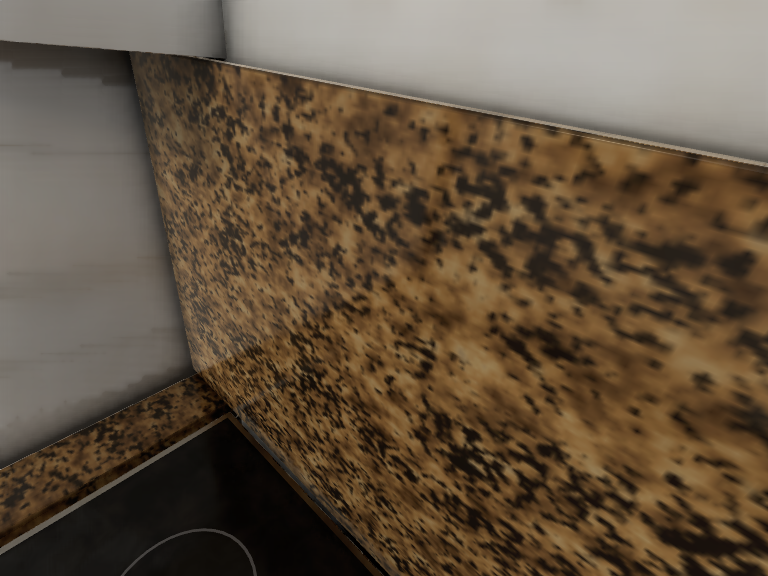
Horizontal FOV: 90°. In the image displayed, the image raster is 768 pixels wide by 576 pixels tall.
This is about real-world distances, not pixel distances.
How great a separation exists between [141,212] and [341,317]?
0.349m

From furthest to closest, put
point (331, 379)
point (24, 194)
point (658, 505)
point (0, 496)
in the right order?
1. point (0, 496)
2. point (24, 194)
3. point (331, 379)
4. point (658, 505)

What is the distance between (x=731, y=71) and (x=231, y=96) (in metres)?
0.323

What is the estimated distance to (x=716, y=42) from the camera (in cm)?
14.2

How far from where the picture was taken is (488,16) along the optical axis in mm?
189

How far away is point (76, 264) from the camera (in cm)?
46.4

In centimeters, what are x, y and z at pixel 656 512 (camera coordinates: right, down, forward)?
(14.1, 11.6, 19.8)

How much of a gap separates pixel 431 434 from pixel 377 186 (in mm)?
190

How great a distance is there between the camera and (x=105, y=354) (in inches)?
21.09

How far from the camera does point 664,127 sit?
0.159m

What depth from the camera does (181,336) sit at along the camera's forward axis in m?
0.616

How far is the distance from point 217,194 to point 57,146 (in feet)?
0.604

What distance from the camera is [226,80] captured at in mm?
318

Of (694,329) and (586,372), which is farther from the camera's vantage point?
(586,372)

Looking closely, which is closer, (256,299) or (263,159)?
(263,159)

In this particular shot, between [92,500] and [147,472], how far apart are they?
0.194 ft

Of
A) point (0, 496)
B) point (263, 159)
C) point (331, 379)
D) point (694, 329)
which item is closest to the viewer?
point (694, 329)

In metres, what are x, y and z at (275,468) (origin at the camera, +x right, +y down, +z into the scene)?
(-0.148, 0.247, 0.523)

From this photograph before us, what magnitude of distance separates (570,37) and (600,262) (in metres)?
0.101

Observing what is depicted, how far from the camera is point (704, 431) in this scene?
17.1 cm

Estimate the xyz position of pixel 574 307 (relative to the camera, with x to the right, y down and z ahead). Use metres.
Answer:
(0.095, 0.010, 0.191)

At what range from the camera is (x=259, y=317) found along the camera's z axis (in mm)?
425

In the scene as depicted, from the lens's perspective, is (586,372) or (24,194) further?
(24,194)
